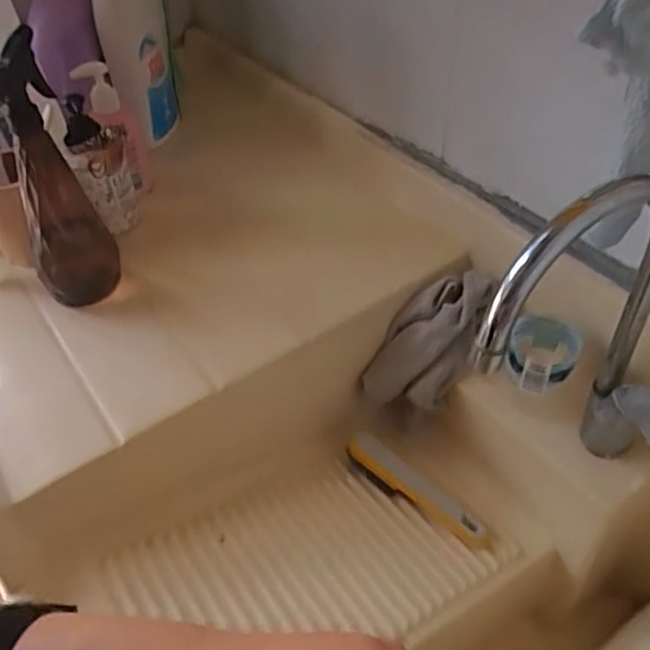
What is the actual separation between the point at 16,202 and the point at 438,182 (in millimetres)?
457

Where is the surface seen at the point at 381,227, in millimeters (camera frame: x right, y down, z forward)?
(64, -110, 755)

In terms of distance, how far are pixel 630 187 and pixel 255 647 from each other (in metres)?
0.343

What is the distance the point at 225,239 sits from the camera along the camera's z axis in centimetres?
76.0

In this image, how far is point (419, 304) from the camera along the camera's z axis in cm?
70.8

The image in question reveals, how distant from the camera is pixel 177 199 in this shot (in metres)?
0.846

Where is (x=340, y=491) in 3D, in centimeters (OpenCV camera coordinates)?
(1.6, 17.1, 68.3)

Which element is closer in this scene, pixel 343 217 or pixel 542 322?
pixel 542 322

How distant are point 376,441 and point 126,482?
260 millimetres

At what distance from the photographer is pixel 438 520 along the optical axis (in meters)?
0.652

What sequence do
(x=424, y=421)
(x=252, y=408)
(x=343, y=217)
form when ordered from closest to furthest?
(x=252, y=408)
(x=424, y=421)
(x=343, y=217)

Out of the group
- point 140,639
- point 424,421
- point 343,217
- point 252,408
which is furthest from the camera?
point 343,217

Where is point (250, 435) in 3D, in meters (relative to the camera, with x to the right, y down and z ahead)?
(-0.071, 0.106, 0.640)

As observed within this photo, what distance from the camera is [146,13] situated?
2.712 ft

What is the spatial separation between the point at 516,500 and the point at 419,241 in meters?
0.293

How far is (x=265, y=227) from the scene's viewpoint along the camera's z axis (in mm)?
764

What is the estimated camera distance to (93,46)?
840 mm

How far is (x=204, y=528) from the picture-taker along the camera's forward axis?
61.0cm

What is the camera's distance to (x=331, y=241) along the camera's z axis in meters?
0.747

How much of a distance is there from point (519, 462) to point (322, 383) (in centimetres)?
21.2

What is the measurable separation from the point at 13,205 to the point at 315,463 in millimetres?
419

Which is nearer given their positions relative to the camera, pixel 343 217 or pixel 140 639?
pixel 140 639

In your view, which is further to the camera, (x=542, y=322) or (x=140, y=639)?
(x=542, y=322)
